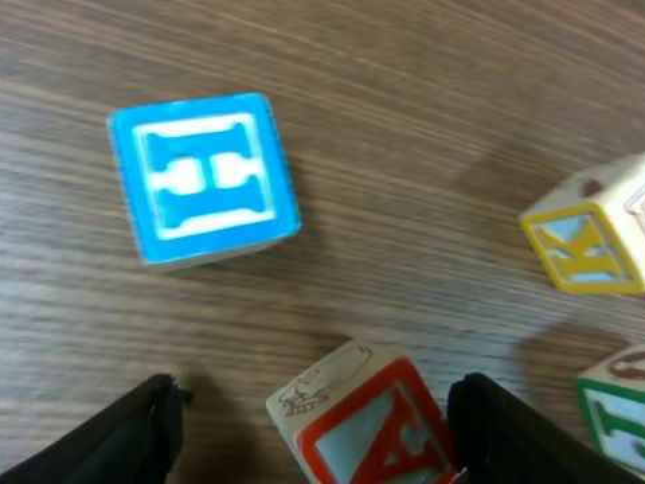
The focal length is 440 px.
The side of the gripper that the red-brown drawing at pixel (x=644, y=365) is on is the right.
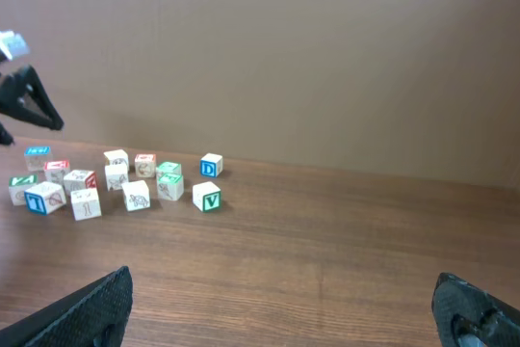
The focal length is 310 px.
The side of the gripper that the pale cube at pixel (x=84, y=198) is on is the left.
